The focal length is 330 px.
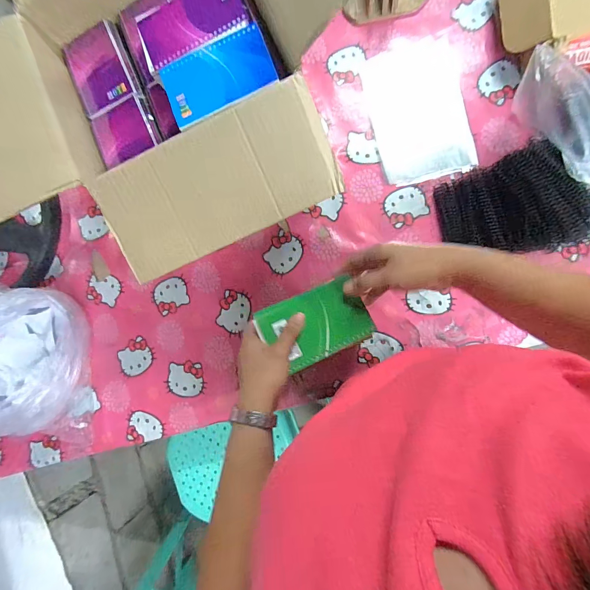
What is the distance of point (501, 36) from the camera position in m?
0.602

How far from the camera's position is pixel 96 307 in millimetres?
715

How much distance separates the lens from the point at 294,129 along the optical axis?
0.381 m

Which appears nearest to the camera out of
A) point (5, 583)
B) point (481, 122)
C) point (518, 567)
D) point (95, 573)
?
point (518, 567)

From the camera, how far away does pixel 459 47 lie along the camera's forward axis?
2.059 feet

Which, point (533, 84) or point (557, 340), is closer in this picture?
point (557, 340)

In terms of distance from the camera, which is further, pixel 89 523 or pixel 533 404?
pixel 89 523

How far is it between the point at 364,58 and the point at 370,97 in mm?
81

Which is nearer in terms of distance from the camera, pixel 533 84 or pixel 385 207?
pixel 533 84

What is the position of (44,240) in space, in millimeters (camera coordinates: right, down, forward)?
(-565, -123, 734)

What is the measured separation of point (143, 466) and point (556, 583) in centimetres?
151.2

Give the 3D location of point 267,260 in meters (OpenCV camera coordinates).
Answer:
(-0.056, -0.070, 0.665)

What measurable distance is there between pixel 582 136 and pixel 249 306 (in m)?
0.610

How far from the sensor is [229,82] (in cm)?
38.5

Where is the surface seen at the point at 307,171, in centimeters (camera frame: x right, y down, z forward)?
(1.5, -15.0, 39.5)

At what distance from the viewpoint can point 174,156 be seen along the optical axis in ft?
1.297

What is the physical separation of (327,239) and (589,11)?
1.746ft

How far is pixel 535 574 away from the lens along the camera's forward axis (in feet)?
0.442

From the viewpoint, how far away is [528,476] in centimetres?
15.9

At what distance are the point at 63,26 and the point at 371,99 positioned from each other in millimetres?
529

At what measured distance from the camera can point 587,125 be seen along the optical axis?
1.570 feet

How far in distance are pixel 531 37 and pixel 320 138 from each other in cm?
47.1

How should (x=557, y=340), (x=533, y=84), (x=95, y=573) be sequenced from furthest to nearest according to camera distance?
(x=95, y=573) > (x=533, y=84) > (x=557, y=340)
